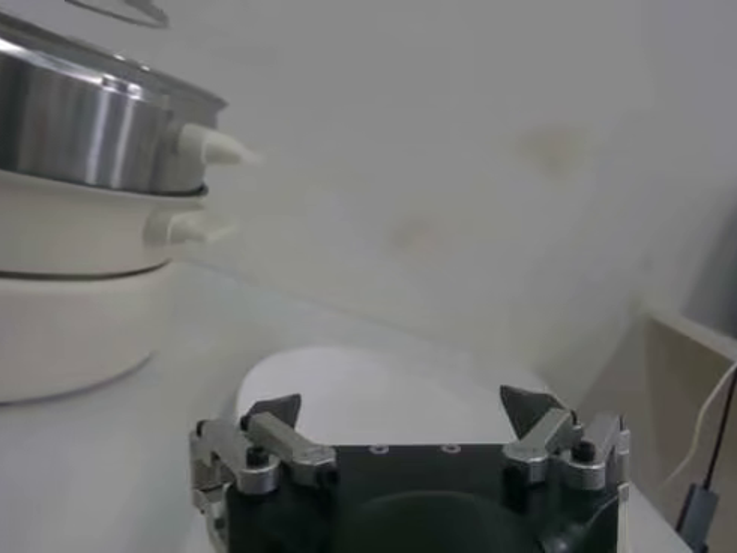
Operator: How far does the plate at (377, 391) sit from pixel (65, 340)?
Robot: Straight line: 10.8 inches.
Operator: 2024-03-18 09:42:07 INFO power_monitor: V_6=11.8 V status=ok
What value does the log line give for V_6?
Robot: 11.8 V
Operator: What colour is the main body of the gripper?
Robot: Black, or a very dark green
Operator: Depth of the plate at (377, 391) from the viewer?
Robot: Close to 19.2 inches.
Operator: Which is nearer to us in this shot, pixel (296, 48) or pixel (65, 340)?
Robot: Pixel (65, 340) is in front.
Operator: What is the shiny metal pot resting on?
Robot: It is resting on a pale, cream-coloured piece of cookware with a handle.
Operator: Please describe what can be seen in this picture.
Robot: A dark gripper with two metal-linked fingers reaches in from the bottom, in front of a white, rounded, plate-like object on a pale surface. On the left is a stack of cookware with a shiny steel pot on top and pale handles. Behind it all is a whitish wall with a few faint stains, and some cables hang at the right edge.
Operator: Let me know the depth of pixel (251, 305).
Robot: 24.8 inches from the camera.
